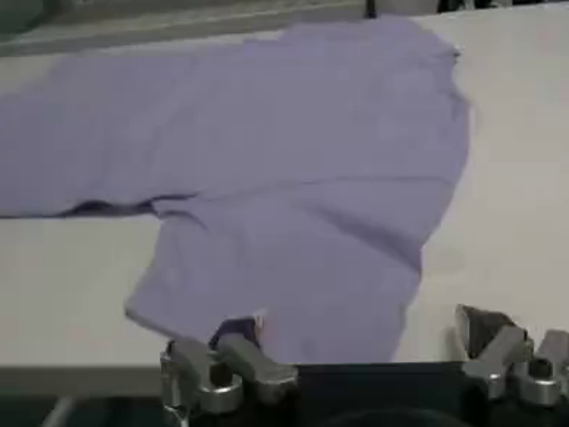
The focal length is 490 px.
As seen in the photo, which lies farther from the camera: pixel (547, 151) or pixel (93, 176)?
pixel (93, 176)
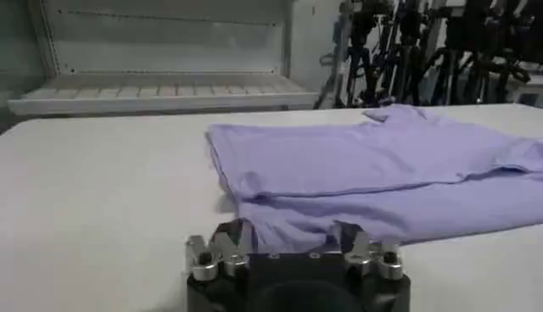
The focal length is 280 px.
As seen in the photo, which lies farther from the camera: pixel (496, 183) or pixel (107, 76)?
pixel (107, 76)
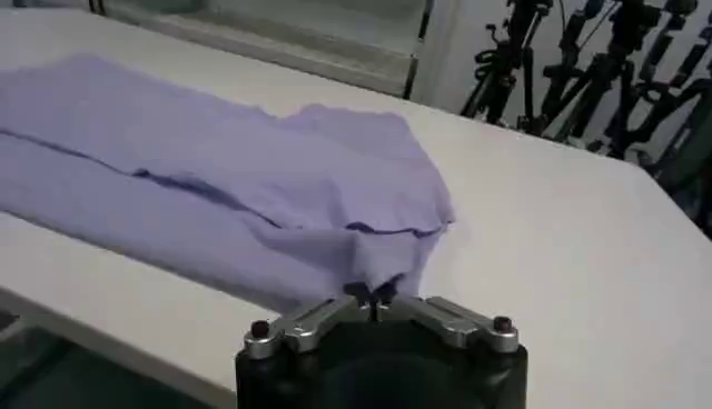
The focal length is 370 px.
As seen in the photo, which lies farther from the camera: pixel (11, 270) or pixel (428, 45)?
pixel (428, 45)
